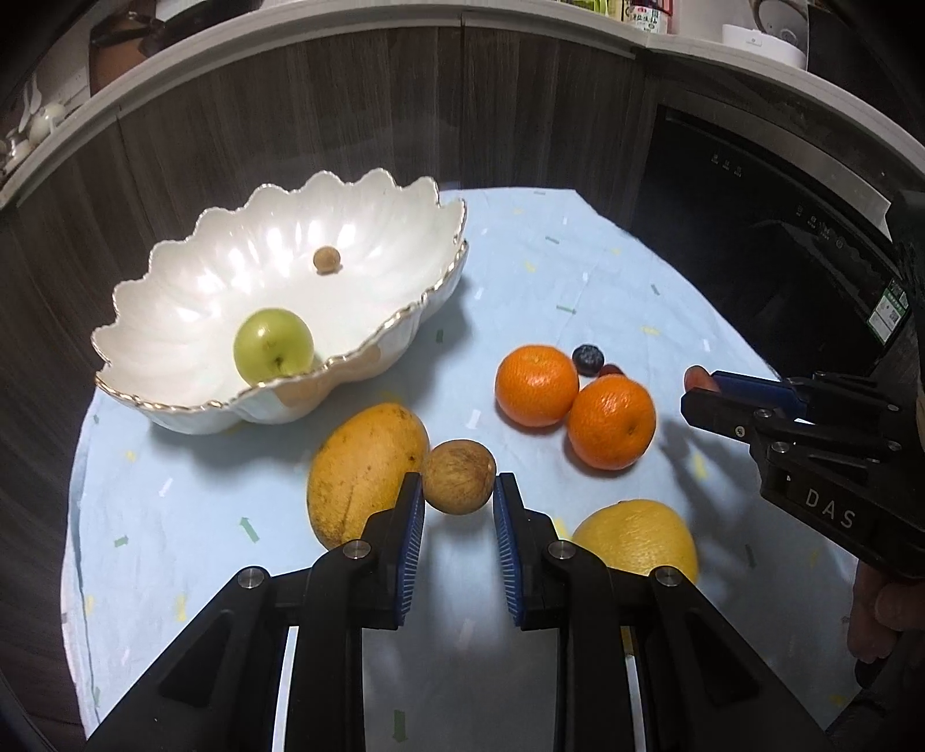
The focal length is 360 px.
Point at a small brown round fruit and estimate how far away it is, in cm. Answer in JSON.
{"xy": [458, 476], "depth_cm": 10.9}
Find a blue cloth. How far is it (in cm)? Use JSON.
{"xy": [521, 278], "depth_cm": 27.8}
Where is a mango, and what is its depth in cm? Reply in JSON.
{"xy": [365, 483], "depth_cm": 13.9}
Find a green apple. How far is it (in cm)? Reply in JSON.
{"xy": [273, 345], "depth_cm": 16.8}
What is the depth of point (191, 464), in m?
0.167
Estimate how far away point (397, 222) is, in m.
0.276
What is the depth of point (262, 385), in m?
0.118
